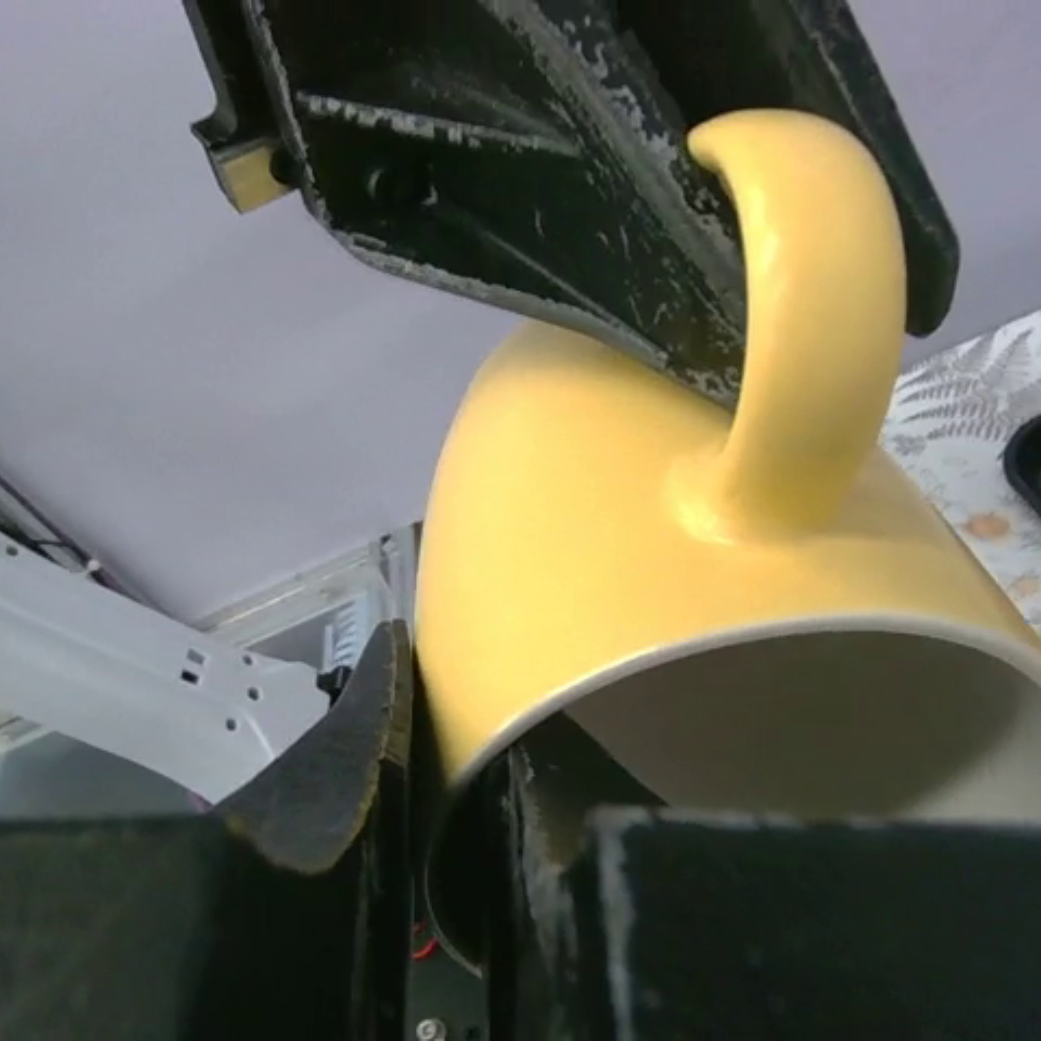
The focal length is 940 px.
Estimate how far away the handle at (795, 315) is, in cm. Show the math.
Actual span ≈ 4.0 cm
Edges: (793, 533), (798, 114)
Span in the image = √((798 - 793)² + (533 - 114)²) = 419 px
Distance from the camera = focal length · actual span / span in the image = 940 · 4.0 / 419 = 9.0 cm
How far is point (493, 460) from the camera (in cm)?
12.5
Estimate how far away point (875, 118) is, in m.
0.101
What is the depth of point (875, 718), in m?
0.134
